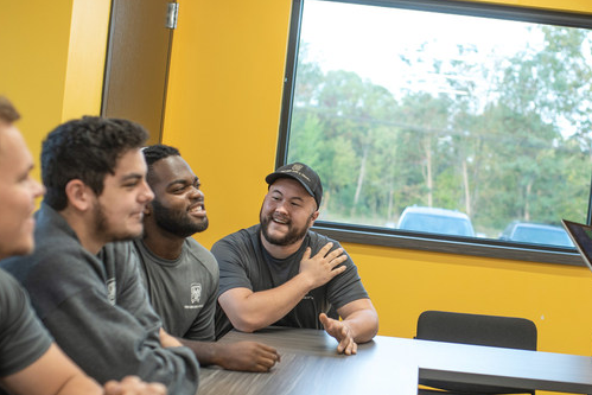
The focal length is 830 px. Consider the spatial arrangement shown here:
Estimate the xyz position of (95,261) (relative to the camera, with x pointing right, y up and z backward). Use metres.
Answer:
(-0.43, -0.14, -1.84)

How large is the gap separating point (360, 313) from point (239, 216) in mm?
1865

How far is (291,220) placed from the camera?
300 cm

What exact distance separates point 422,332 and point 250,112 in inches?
68.3

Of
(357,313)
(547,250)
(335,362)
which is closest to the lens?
(335,362)

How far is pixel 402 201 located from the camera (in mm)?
4706

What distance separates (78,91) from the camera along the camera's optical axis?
10.8ft

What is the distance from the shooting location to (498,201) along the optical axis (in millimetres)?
4629

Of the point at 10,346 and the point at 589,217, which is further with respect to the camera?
the point at 589,217

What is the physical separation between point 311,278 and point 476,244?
193 cm

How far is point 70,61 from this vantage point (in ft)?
10.4

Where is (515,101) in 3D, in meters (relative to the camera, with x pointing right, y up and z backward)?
(1.25, 0.55, -4.64)

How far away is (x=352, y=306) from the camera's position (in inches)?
119

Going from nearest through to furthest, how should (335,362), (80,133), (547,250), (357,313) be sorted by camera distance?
1. (80,133)
2. (335,362)
3. (357,313)
4. (547,250)

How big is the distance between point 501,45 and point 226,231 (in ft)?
6.13

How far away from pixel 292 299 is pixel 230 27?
2.31 metres

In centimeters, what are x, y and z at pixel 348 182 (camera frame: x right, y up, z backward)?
(30, 9, -474)

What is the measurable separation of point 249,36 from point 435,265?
164 centimetres

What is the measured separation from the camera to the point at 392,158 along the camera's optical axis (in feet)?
15.5

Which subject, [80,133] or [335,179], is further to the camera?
[335,179]

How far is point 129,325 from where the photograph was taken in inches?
72.3

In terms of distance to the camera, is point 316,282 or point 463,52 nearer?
point 316,282

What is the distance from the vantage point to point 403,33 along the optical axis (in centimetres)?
471
